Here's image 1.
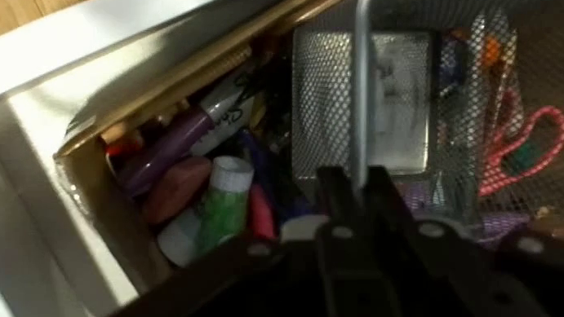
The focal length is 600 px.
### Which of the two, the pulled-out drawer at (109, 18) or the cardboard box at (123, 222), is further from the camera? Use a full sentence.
Out of the pulled-out drawer at (109, 18) and the cardboard box at (123, 222), the one further from the camera is the cardboard box.

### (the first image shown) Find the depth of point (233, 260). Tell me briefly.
The distance from the camera to point (233, 260) is 11.6 centimetres.

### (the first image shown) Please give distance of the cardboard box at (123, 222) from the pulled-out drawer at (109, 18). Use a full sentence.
A string stretched from the cardboard box at (123, 222) to the pulled-out drawer at (109, 18) would measure 9.8 centimetres.

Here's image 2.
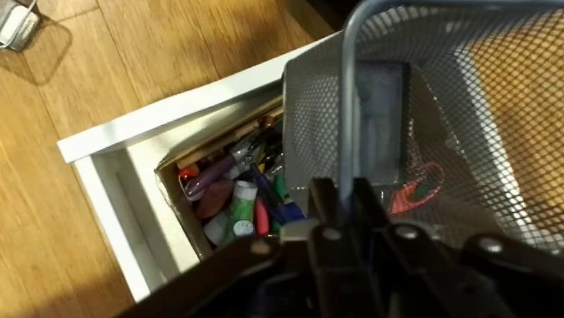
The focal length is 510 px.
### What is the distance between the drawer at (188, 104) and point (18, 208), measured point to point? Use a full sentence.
In the real scene, the drawer at (188, 104) and point (18, 208) are separated by 55.0 centimetres, point to point.

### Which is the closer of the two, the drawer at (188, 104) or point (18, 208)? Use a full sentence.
Of the two, the drawer at (188, 104) and point (18, 208), the one nearest the camera is the drawer at (188, 104).

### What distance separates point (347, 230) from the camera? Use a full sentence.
By my estimate, point (347, 230) is 13.4 centimetres from the camera.

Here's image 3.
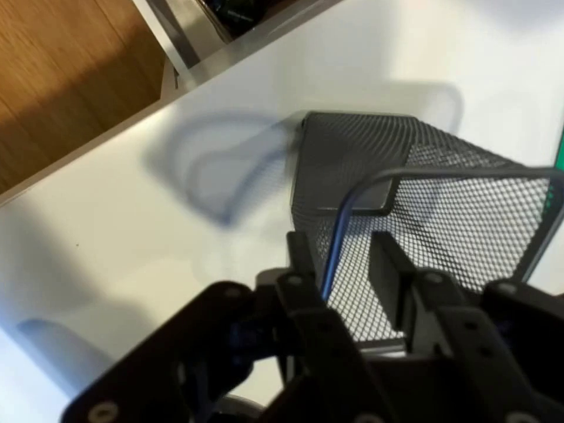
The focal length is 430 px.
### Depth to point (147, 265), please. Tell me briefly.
The depth of point (147, 265) is 28.4 centimetres.

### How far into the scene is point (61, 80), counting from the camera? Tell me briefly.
Looking through the camera, point (61, 80) is about 87.5 centimetres away.

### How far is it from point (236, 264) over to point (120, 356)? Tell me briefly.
The distance of point (236, 264) from point (120, 356) is about 11.4 centimetres.

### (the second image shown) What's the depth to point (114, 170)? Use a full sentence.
By my estimate, point (114, 170) is 46.0 centimetres from the camera.

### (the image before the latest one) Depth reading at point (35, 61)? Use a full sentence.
From where the picture was taken, point (35, 61) is about 76.8 centimetres away.

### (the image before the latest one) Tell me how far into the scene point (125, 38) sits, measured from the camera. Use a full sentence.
The estimated depth of point (125, 38) from the camera is 79.9 centimetres.

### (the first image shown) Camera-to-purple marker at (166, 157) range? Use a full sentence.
The purple marker at (166, 157) appears at a camera distance of 26.1 centimetres.

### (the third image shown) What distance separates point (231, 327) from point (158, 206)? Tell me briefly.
From point (231, 327) to point (158, 206) it is 17.4 centimetres.

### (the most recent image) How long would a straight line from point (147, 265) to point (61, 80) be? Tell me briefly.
The estimated distance from point (61, 80) to point (147, 265) is 76.0 centimetres.

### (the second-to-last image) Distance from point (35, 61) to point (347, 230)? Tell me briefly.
Straight-line distance, point (347, 230) to point (35, 61): 77.0 centimetres.

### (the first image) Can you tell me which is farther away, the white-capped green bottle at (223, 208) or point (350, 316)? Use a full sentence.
Given the white-capped green bottle at (223, 208) and point (350, 316), the farther one from the lens is the white-capped green bottle at (223, 208).

